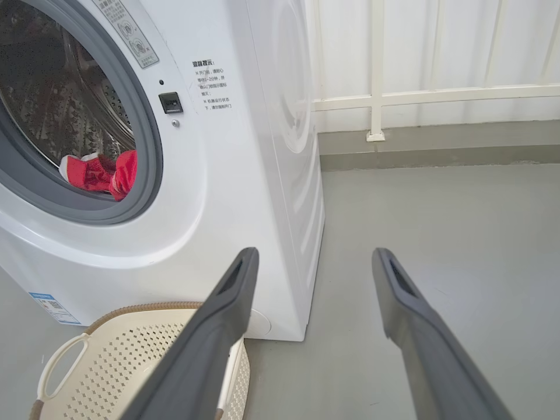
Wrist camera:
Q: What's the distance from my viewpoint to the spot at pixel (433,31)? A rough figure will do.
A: 40 inches
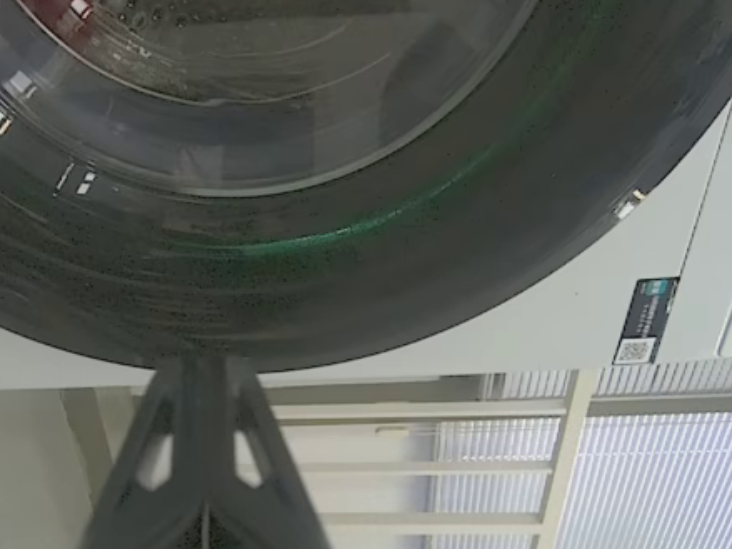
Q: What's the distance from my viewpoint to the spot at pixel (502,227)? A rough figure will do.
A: 16 inches
